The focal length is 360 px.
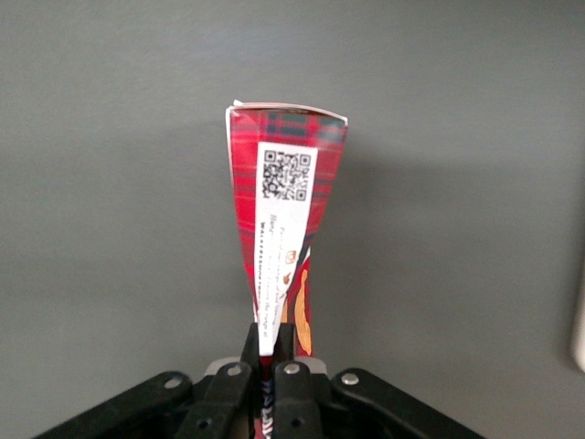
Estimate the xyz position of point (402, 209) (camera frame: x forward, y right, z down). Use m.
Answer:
(0.269, 0.081, -0.011)

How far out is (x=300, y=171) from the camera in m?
0.119

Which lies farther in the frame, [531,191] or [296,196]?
[531,191]

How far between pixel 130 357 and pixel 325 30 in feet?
0.983

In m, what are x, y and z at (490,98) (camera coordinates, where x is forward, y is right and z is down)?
(0.246, 0.136, -0.088)

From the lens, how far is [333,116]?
4.73 inches

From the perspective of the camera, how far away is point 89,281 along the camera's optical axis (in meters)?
0.282

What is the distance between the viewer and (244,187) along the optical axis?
0.121 meters

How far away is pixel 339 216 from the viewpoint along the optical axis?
0.269 metres

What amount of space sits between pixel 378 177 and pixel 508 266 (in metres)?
0.132

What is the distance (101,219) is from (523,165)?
0.317 m

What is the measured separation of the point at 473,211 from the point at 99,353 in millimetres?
329

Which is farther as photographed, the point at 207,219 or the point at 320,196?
the point at 207,219

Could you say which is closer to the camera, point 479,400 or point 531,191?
point 531,191

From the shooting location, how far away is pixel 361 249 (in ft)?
0.910

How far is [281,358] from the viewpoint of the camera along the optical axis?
0.419ft

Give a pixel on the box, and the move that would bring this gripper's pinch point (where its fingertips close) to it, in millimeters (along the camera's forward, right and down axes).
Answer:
[284, 183], offset (-44, 9, -66)

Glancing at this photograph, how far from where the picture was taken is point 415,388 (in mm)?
318
